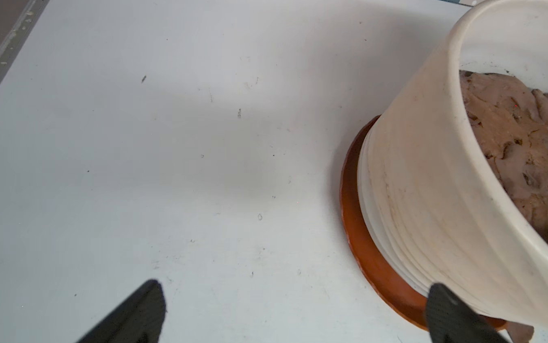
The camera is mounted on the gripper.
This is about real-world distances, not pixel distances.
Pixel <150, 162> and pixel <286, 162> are 5.4 in apart.
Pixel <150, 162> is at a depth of 11.2 in.
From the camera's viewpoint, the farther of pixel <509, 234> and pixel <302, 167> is pixel <302, 167>.
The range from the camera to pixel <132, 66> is 12.4 in.
